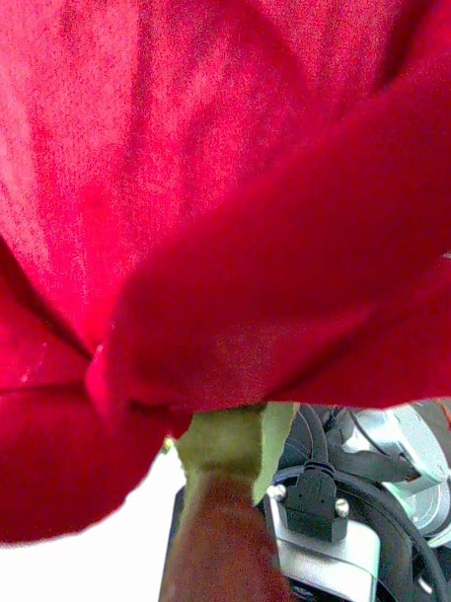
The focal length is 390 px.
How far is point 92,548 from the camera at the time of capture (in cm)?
52.9

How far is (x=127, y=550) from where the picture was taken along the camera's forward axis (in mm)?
552

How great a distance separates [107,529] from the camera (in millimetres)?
563

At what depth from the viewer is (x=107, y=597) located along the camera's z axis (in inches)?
19.05

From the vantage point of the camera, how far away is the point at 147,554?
0.560 meters

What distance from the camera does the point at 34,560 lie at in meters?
0.481

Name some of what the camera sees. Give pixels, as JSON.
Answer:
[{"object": "red bloom", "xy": [216, 206]}]

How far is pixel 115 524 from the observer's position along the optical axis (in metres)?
0.576

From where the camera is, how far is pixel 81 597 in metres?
0.470
